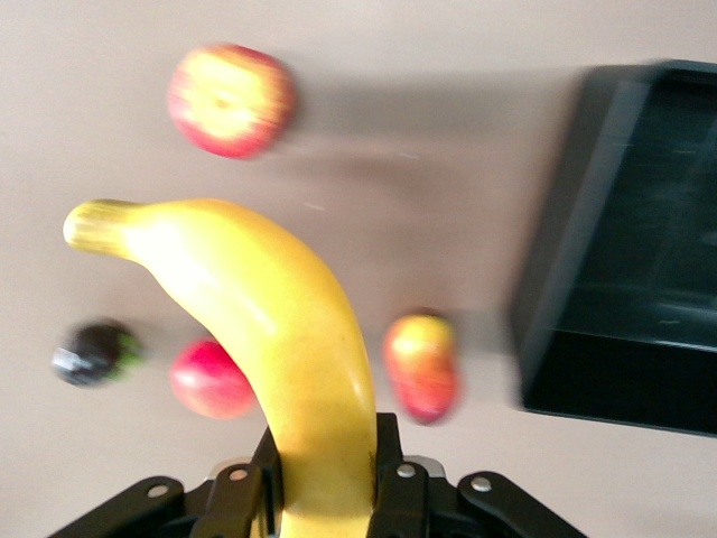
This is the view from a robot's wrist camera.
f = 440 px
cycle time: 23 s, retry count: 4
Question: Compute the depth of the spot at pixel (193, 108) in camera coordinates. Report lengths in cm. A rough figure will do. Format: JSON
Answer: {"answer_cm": 27}

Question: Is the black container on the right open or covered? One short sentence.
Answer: The black container is open at the top.

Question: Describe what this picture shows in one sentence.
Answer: A black gripper holds a yellow banana above a pale surface with a few other fruit-like items and a black bin on the right.

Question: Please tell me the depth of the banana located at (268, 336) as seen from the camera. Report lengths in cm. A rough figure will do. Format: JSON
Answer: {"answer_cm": 11}

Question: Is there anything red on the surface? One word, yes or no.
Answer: Yes

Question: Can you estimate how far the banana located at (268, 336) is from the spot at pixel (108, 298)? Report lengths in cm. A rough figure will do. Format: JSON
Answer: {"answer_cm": 39}

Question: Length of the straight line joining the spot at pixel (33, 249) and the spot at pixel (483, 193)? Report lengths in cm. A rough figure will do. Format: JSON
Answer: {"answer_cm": 42}

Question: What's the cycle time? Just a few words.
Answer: 23 s

